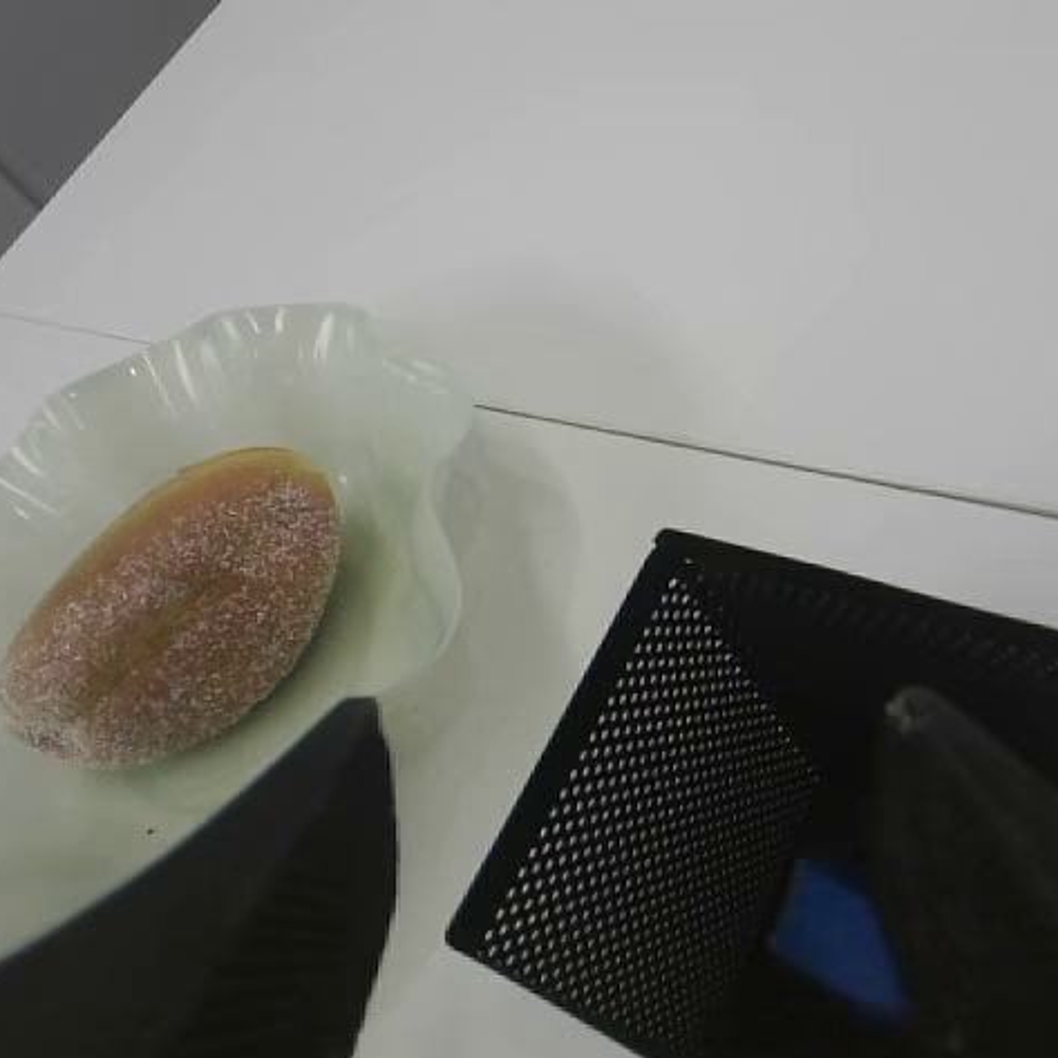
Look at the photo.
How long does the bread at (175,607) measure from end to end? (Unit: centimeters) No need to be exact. I'd say 11cm.
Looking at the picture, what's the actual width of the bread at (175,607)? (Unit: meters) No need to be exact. Looks like 0.06m.
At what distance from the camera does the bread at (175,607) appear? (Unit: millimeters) 302mm, roughly.
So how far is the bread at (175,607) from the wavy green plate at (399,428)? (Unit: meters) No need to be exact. Looks like 0.08m.
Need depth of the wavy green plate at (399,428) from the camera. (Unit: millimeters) About 344mm.
